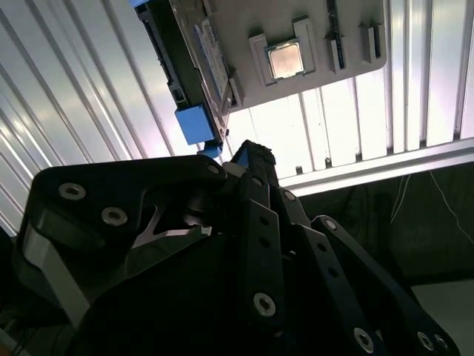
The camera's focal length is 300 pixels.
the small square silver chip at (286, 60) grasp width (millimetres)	33
